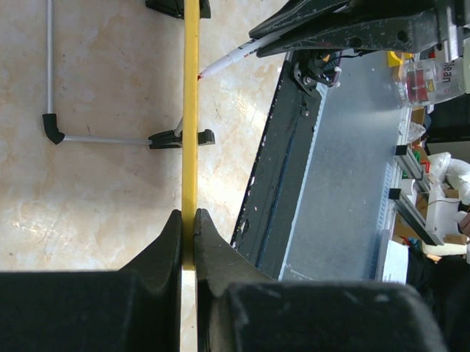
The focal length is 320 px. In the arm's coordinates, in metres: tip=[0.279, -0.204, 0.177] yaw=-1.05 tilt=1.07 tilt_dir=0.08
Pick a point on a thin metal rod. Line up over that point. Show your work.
Thin metal rod: pixel (49, 53)
Spot straight below the gripper: (73, 205)
Error right in the picture ≈ -0.025 m
Error up in the picture ≈ 0.126 m
Picture right, in the arm's axes = (cos(yaw), sin(yaw)) = (cos(-1.05), sin(-1.05)) = (0.498, -0.867)
Picture up, in the arm's axes = (-sin(yaw), cos(yaw)) = (0.867, 0.498)
Move = error right × picture right + error up × picture up = -0.025 × (0.498, -0.867) + 0.126 × (0.867, 0.498) = (0.097, 0.084) m
Target = tip + move = (0.279, -0.204) + (0.097, 0.084) = (0.376, -0.120) m
Distance to move = √(0.097² + 0.084²) = 0.128 m
Lined up before the move (within 0.02 m)? 0.128 ≥ 0.02, so no
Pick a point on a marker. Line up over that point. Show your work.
Marker: pixel (248, 48)
Spot straight below the gripper: (73, 205)
Error right in the picture ≈ 0.099 m
Error up in the picture ≈ 0.129 m
Picture right, in the arm's axes = (cos(yaw), sin(yaw)) = (cos(-1.05), sin(-1.05)) = (0.498, -0.867)
Picture up, in the arm's axes = (-sin(yaw), cos(yaw)) = (0.867, 0.498)
Move = error right × picture right + error up × picture up = 0.099 × (0.498, -0.867) + 0.129 × (0.867, 0.498) = (0.161, -0.022) m
Target = tip + move = (0.279, -0.204) + (0.161, -0.022) = (0.440, -0.226) m
Distance to move = √(0.161² + (-0.022)²) = 0.162 m
Lined up before the move (within 0.02 m)? 0.162 ≥ 0.02, so no
